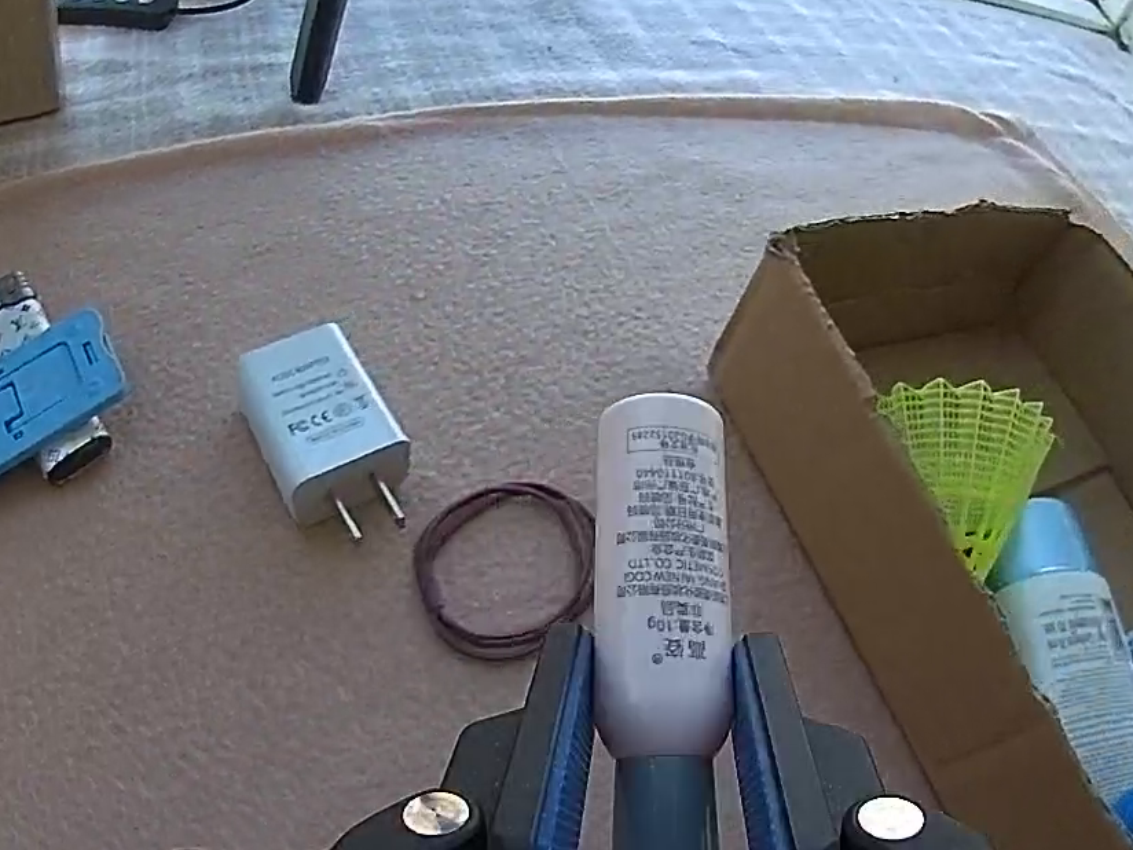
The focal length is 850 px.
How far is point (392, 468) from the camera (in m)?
0.222
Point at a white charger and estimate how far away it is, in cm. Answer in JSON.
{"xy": [325, 424], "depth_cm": 21.0}
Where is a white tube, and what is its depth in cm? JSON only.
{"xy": [662, 559], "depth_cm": 11.9}
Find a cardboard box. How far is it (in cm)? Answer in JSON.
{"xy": [803, 400], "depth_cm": 23.9}
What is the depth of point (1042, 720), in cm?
17.6
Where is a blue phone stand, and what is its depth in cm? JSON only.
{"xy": [13, 431], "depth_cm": 18.7}
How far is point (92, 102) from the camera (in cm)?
28.5
